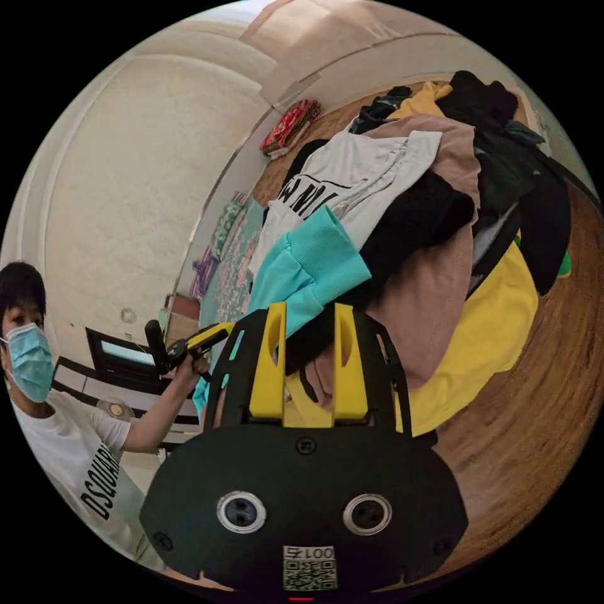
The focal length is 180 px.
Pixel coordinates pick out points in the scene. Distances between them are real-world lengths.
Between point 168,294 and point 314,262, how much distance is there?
2.78 m

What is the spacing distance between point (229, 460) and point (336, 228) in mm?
285

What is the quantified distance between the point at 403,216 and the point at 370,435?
29.7 centimetres

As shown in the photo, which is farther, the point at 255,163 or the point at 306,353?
the point at 255,163

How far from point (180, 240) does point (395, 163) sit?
2.50 meters

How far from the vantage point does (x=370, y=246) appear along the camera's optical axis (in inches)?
10.82

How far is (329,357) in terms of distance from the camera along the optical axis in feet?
1.10

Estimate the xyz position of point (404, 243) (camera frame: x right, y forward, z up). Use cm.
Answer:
(15.8, 23.5, 10.0)

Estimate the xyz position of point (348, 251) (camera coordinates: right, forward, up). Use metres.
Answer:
(0.075, 0.263, 0.089)

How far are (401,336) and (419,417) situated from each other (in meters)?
0.13

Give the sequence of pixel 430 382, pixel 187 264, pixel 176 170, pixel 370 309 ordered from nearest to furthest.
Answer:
pixel 430 382 < pixel 370 309 < pixel 176 170 < pixel 187 264

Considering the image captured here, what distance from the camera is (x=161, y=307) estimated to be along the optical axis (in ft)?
7.36

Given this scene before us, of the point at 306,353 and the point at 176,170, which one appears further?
the point at 176,170

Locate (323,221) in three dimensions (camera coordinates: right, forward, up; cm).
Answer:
(3.4, 25.5, 13.6)

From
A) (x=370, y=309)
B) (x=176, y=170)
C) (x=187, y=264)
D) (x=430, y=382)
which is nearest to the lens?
(x=430, y=382)

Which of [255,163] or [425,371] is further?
[255,163]

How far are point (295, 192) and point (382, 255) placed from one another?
50.8cm

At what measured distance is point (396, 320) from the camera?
0.26 metres

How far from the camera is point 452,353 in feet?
0.62

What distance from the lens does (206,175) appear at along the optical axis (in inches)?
63.27

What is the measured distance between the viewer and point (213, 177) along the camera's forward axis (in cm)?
166.3

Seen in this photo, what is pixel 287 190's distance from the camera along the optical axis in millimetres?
641

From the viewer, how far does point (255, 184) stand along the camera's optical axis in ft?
6.22
